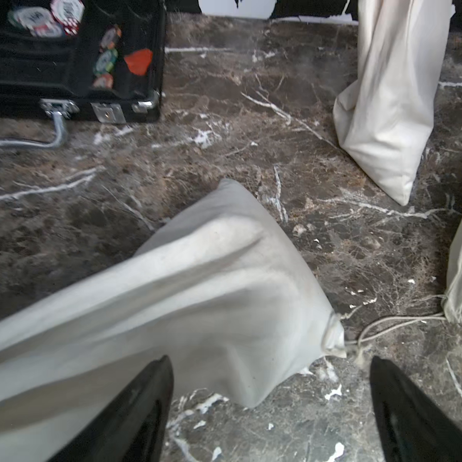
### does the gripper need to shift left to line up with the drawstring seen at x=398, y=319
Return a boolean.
false

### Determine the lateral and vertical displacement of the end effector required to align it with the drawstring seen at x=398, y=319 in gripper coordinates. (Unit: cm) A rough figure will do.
right: 14, then down: 12

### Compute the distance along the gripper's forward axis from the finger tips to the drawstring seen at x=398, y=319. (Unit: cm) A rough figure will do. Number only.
14

